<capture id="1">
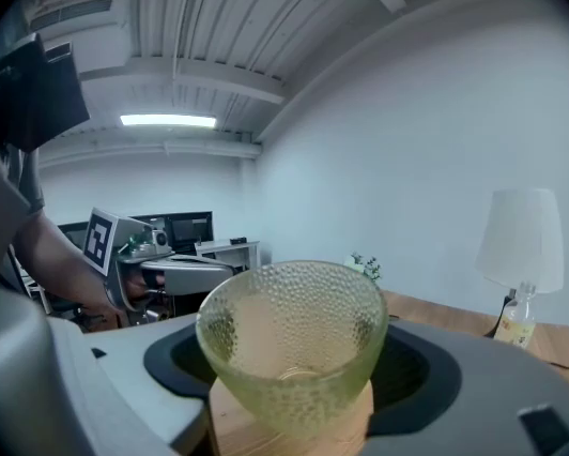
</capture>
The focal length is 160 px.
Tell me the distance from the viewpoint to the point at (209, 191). 265 centimeters
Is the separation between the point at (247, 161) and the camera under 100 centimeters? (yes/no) no
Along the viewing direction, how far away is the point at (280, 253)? 211 centimeters
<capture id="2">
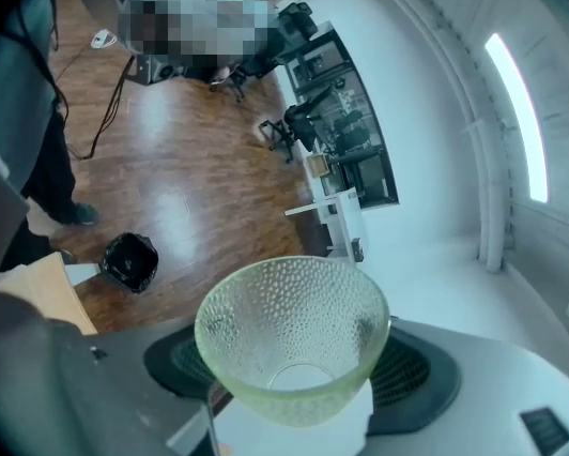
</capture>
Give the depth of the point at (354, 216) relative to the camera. 167 centimeters
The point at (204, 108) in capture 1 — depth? 183 centimeters
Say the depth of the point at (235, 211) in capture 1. 286 centimeters
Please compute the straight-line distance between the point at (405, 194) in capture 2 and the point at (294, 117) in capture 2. 157 centimeters
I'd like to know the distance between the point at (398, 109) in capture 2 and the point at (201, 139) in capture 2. 220 centimeters
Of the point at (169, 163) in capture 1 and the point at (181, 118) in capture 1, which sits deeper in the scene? the point at (169, 163) in capture 1
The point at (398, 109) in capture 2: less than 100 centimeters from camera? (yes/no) no
